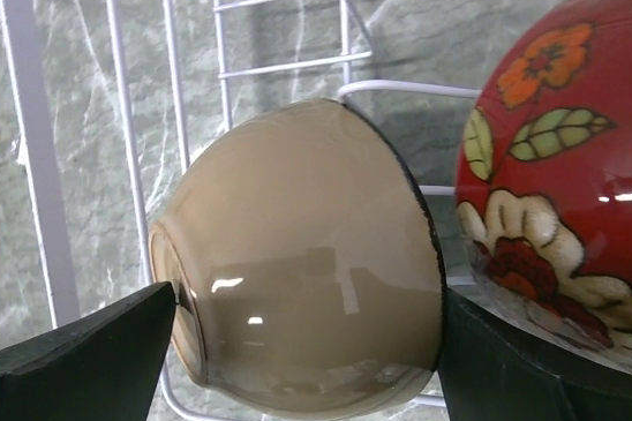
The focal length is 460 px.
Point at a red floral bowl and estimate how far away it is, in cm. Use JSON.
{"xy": [565, 177], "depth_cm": 9.7}
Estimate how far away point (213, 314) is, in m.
0.12
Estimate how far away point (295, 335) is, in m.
0.12
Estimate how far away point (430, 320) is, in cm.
12.2
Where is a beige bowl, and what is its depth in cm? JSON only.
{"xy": [294, 241], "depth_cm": 11.6}
